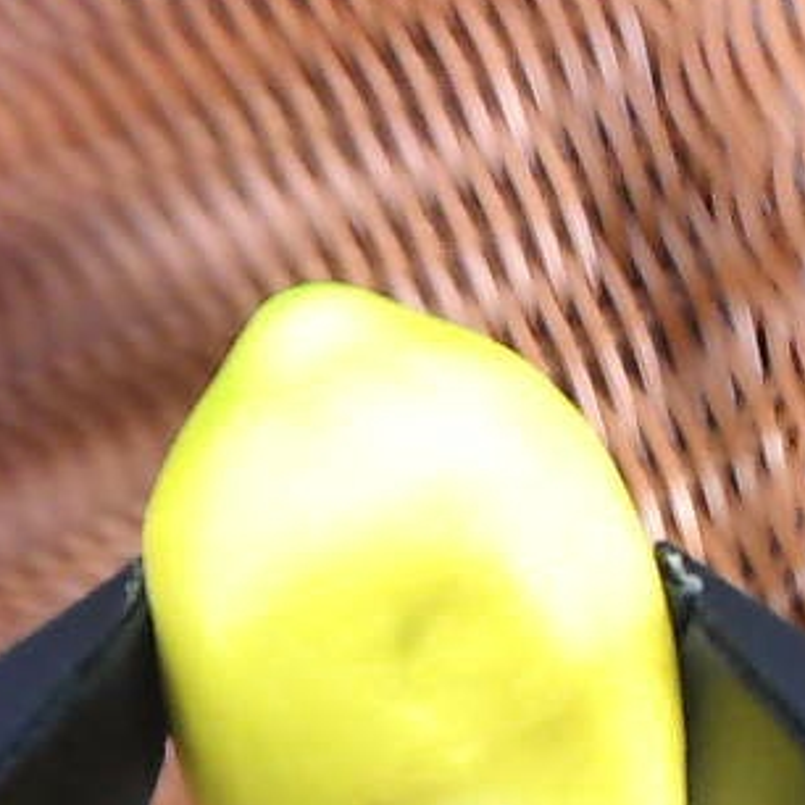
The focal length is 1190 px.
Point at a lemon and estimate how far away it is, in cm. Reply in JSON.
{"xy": [414, 637], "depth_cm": 10.4}
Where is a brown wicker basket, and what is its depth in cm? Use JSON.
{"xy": [743, 59], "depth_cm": 15.5}
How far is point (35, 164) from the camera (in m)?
0.17
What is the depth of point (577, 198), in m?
0.17
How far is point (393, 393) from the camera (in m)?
0.11
